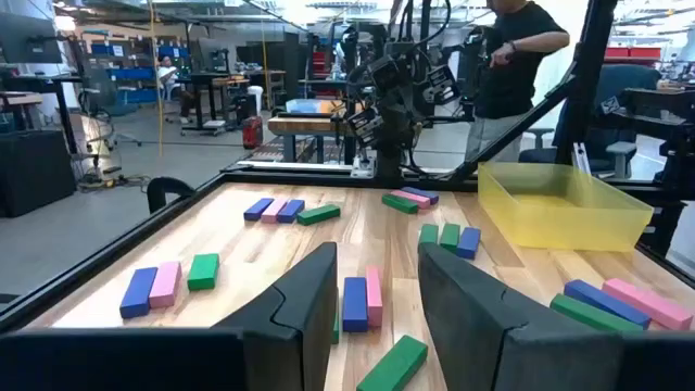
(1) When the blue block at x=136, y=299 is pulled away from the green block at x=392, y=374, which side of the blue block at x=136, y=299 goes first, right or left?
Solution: left
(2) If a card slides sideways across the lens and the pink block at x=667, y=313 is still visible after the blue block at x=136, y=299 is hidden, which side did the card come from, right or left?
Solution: left
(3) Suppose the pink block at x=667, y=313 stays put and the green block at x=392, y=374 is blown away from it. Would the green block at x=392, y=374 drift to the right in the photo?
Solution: no
